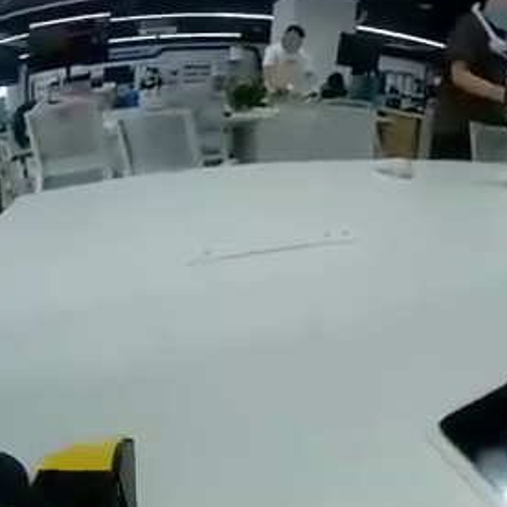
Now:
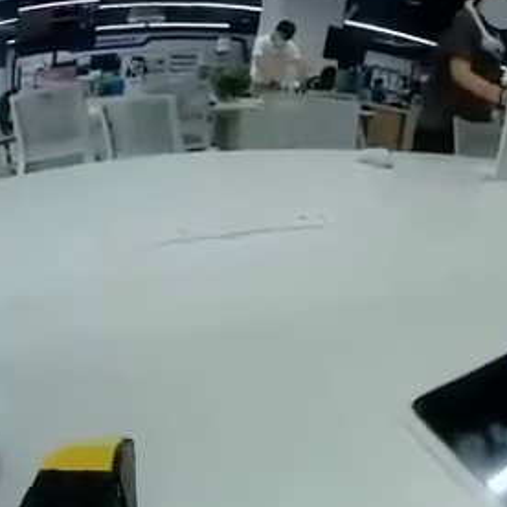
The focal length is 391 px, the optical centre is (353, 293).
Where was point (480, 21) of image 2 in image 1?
[487, 24]
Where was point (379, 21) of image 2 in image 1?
[390, 25]
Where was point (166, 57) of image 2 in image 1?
[179, 68]
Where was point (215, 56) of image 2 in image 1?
[228, 65]
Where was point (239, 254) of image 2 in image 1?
[262, 272]
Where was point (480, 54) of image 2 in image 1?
[488, 56]
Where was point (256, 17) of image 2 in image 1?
[267, 25]
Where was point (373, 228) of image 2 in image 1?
[395, 241]
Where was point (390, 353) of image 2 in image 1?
[415, 371]
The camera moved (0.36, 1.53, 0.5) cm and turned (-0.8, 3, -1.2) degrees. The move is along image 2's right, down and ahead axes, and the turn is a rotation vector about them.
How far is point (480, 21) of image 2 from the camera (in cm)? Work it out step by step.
Match in image 1: (487, 24)
Lens distortion: too large to triangulate
Depth ≈ 150.2 cm
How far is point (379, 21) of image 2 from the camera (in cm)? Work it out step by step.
Match in image 1: (390, 25)
Lens distortion: too large to triangulate
Depth ≈ 402.5 cm
